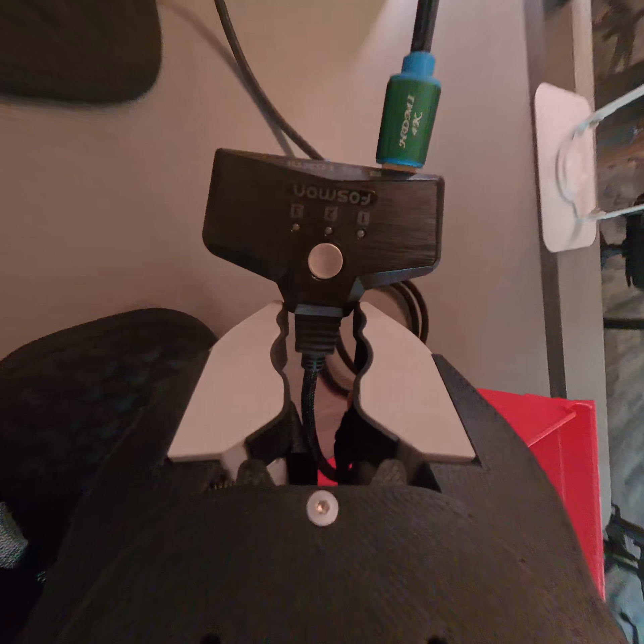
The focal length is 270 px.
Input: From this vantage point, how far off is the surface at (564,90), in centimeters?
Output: 39.8 centimeters
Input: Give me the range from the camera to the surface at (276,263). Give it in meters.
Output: 0.114 meters
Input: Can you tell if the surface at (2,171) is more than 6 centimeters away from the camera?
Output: yes
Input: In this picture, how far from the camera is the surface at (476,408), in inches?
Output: 2.9 inches
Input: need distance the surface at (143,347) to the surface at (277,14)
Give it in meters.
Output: 0.265 meters
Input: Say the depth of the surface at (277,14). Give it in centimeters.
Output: 20.8 centimeters
